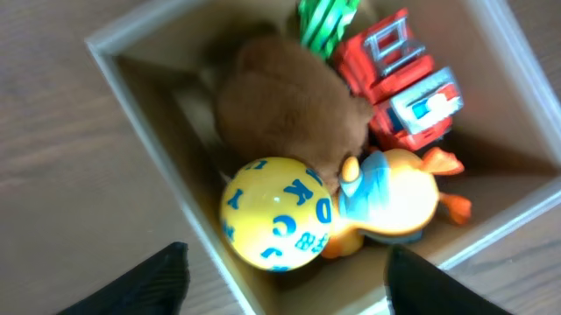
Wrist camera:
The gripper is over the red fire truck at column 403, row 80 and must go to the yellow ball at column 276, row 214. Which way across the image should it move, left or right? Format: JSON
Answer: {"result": "left"}
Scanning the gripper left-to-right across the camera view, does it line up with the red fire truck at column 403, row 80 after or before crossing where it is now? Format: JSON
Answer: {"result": "after"}
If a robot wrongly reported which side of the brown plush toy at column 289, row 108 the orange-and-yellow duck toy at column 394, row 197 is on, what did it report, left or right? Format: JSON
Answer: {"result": "left"}
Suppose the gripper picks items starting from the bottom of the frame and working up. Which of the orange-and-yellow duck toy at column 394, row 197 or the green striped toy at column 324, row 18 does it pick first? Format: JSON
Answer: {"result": "the orange-and-yellow duck toy"}
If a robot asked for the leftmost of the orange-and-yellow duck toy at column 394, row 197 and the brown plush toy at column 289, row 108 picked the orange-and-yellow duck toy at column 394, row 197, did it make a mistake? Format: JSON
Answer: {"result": "yes"}
